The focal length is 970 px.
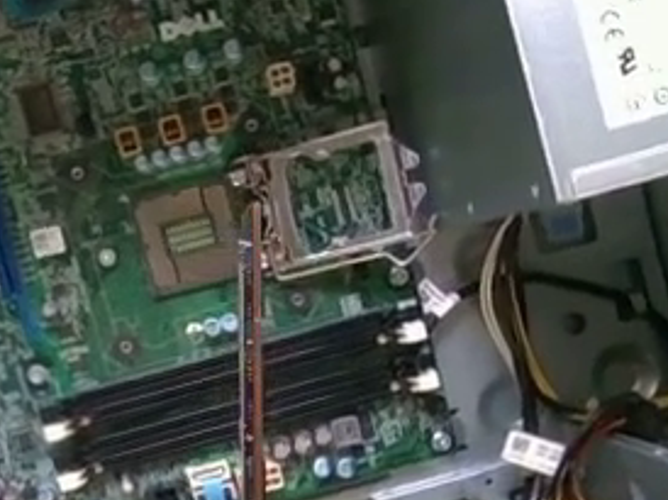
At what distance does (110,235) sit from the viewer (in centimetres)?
39.3

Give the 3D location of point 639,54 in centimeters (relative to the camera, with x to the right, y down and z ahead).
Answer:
(8.1, -5.2, 28.1)

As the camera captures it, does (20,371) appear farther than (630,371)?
No

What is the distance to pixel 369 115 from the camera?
41.1 centimetres

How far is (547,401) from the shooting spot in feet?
1.360

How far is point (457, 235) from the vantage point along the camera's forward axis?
428 millimetres

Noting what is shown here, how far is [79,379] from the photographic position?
0.387 meters

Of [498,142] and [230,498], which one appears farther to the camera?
[230,498]

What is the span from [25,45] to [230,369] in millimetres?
158

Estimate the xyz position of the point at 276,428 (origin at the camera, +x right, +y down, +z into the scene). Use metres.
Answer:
(-0.024, 0.074, 0.396)

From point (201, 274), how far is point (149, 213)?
3.3 centimetres

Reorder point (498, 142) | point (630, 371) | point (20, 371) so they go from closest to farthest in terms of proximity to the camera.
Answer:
point (498, 142) < point (20, 371) < point (630, 371)

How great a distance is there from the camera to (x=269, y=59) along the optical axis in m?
0.406

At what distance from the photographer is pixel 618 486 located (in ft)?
1.253

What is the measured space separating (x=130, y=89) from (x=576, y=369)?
0.224 metres

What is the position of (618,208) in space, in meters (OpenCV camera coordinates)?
(0.119, -0.016, 0.437)

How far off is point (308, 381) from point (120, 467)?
85 millimetres

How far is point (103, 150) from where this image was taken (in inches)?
15.51

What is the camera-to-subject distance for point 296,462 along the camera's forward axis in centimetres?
40.0

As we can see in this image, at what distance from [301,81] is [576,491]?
0.200 meters

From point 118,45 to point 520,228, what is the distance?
18.0 centimetres

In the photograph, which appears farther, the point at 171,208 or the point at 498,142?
the point at 171,208

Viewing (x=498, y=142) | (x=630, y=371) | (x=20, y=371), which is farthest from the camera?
(x=630, y=371)
